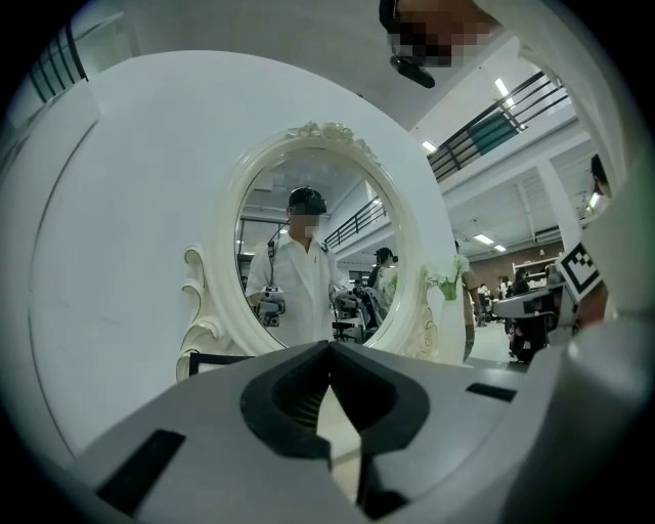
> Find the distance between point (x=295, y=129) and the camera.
34.8 cm
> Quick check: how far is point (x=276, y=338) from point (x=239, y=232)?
22.9 cm
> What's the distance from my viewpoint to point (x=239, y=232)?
29.6 cm
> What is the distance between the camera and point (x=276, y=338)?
28.3 cm
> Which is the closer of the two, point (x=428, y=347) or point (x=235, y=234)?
Point (x=235, y=234)
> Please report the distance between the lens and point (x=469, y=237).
352.3 cm
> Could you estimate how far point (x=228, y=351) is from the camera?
21.9 cm
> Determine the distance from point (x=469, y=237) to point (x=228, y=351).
550.3 cm
